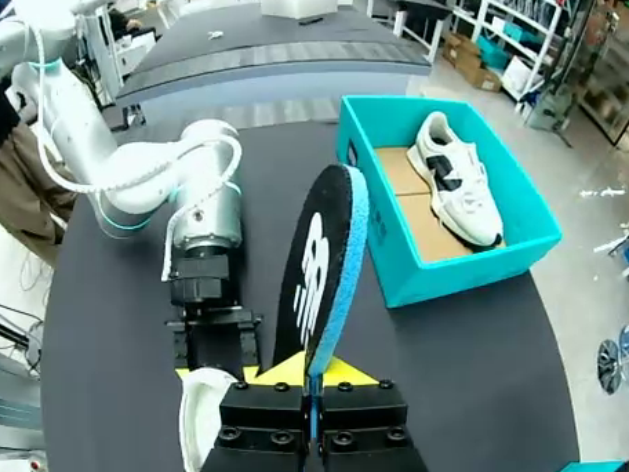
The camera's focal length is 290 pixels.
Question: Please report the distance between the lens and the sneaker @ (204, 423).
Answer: approximately 29.1 centimetres

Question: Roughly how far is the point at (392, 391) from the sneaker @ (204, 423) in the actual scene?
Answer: approximately 32.4 centimetres

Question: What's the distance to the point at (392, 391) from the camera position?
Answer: approximately 8.1 centimetres

